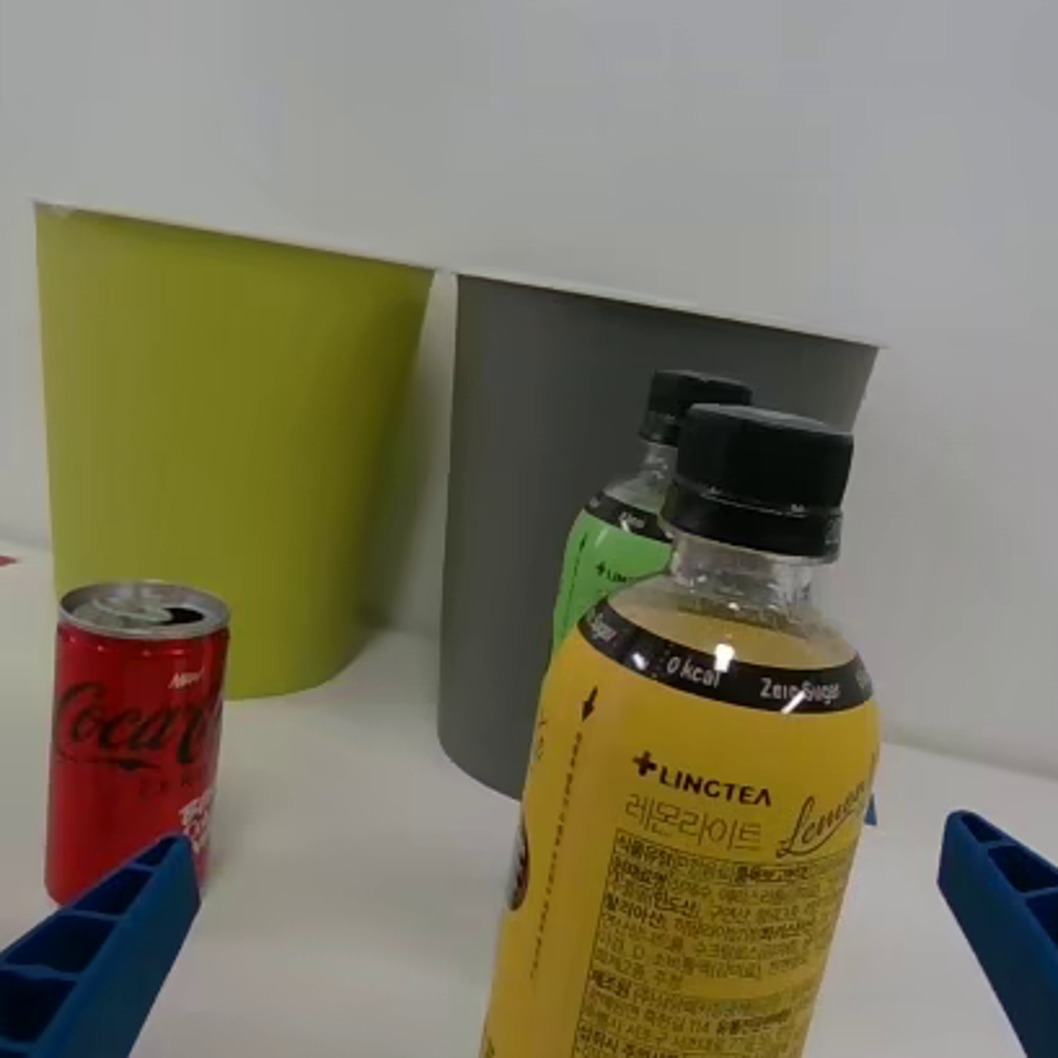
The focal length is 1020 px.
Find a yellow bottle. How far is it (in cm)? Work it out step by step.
Position in the image: (681, 945)
Edges: (514, 880), (833, 933)
Apparent size = √((833 - 514)² + (933 - 880)²) = 323 px
Physical size ≈ 5.8 cm
Depth = focal length × physical size / apparent size = 1020 × 5.8 / 323 = 18.3 cm
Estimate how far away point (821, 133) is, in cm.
53.2
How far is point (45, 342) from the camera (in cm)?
48.1
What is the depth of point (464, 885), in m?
0.39
